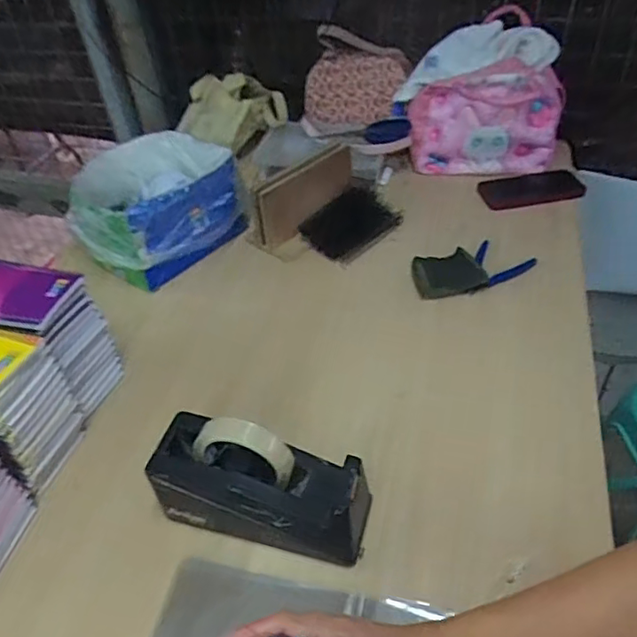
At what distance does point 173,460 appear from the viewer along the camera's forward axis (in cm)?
54.3

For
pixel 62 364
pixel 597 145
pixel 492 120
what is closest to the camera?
pixel 62 364

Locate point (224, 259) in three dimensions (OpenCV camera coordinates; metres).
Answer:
(-0.153, -0.096, 0.948)

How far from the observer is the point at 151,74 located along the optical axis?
1.301 metres

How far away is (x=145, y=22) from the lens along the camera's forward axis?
1.236 metres

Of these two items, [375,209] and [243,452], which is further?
[375,209]

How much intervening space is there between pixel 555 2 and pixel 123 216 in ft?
3.126

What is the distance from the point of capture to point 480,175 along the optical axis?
116.6cm

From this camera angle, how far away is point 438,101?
108.8cm

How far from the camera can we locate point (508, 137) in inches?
43.31

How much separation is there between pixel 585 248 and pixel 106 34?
1116mm

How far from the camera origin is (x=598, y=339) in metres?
1.506

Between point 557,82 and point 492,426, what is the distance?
723mm

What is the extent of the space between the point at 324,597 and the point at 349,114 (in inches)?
38.34

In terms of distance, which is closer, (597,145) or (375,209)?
(375,209)

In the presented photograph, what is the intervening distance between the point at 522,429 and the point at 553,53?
84.1 centimetres

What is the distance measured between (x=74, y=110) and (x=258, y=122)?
55.6cm

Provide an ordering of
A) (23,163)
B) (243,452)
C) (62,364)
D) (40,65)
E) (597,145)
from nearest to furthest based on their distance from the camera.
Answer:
(243,452) → (62,364) → (597,145) → (40,65) → (23,163)

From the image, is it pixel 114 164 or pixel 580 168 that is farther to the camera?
pixel 580 168

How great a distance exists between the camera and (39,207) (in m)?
1.810

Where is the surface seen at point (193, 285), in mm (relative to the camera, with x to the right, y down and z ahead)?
(-187, -50, 866)

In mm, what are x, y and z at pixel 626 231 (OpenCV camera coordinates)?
(678, -190, 1283)

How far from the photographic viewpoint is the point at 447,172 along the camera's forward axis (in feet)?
3.837
